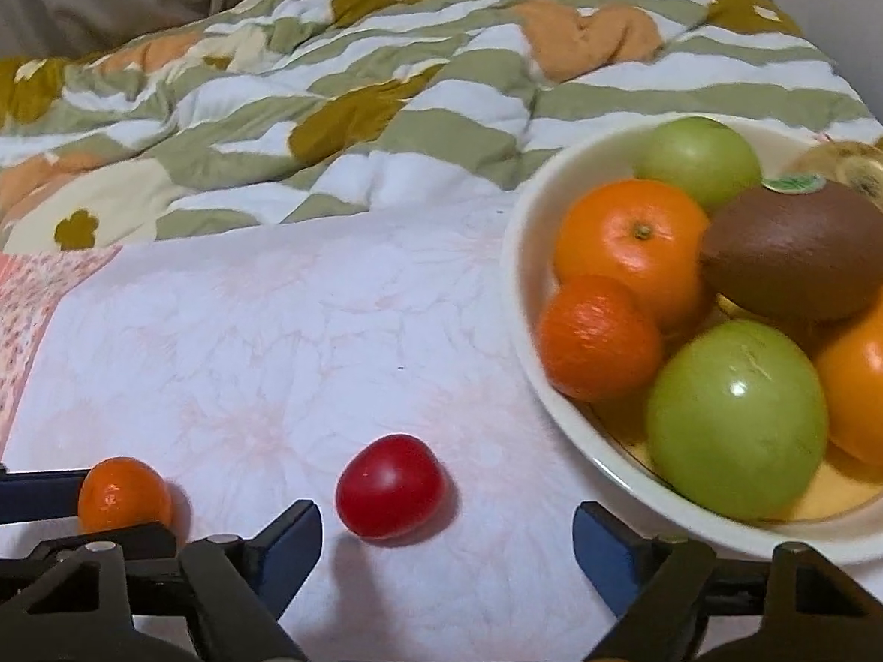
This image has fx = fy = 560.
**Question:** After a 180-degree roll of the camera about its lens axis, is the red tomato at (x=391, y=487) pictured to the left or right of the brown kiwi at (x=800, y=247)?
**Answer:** right

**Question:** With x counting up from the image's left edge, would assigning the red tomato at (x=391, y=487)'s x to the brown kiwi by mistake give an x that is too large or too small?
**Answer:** too small

